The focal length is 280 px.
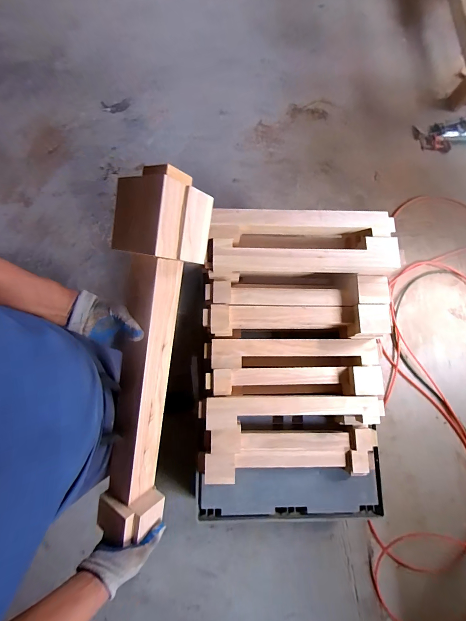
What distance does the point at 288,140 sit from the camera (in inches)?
66.14

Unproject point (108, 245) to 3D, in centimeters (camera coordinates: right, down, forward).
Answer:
(-68.1, -35.7, 151.1)

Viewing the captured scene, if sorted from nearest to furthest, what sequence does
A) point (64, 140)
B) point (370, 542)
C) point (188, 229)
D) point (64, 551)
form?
point (188, 229) → point (64, 551) → point (370, 542) → point (64, 140)

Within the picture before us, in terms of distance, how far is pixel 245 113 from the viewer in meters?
1.74

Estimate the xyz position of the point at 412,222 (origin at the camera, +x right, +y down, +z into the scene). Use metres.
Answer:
(1.020, -0.500, 1.568)

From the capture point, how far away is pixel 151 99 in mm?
1750

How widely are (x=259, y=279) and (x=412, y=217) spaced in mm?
1060

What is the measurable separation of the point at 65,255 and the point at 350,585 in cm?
200.1

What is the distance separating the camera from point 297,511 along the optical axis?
44.00 inches

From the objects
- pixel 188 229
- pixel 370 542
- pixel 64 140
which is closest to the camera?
pixel 188 229

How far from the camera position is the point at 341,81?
1.79m

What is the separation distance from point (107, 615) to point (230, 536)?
0.56 metres

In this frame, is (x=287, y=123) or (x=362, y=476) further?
(x=287, y=123)

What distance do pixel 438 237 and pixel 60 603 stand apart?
6.485 ft

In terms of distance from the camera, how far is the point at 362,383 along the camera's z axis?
1083 mm

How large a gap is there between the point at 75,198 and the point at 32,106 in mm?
723

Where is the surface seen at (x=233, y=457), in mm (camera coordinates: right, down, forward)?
(3, 573, 1080)

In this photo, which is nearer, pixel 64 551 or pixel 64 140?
pixel 64 551

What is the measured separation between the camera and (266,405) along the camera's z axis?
3.431 ft

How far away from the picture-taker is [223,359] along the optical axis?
1074 mm

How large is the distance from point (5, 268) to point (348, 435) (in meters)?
1.24

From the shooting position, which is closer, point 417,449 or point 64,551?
point 64,551

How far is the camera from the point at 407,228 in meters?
1.56
